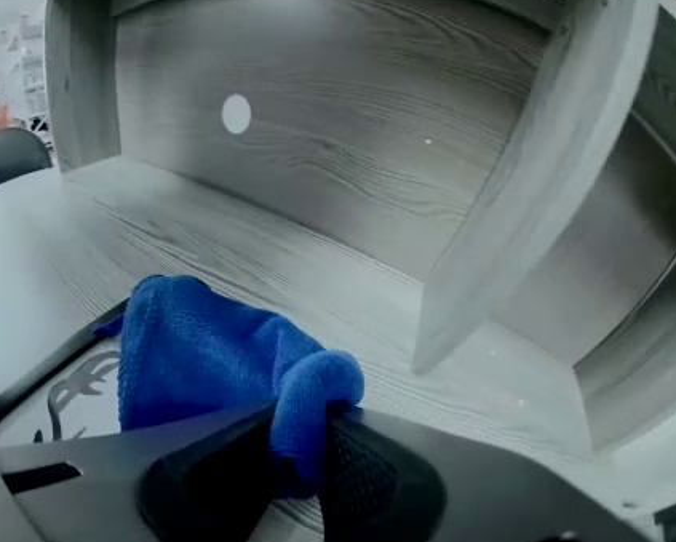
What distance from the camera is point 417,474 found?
52 millimetres

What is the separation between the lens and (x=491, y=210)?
0.566 ft

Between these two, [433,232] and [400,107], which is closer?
[400,107]

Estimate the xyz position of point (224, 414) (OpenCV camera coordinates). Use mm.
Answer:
(-44, 58, 80)

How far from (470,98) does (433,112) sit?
35mm

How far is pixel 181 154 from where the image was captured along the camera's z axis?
0.32m

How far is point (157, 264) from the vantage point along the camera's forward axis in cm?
18.7

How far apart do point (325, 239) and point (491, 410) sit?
245mm

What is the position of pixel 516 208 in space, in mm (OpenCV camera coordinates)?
(109, -37, 131)

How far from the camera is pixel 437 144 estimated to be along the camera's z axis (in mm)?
210

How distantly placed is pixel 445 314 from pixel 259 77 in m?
0.31

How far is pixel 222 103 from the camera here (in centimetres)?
25.5

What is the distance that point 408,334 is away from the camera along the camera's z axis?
0.700 feet

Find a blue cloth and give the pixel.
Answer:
[214, 350]

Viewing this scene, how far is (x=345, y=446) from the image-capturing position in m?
0.08

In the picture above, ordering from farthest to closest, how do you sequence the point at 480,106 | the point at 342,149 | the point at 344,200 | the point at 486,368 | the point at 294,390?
the point at 344,200
the point at 342,149
the point at 486,368
the point at 480,106
the point at 294,390

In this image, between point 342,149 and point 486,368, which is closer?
point 486,368

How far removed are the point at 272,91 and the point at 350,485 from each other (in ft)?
1.09
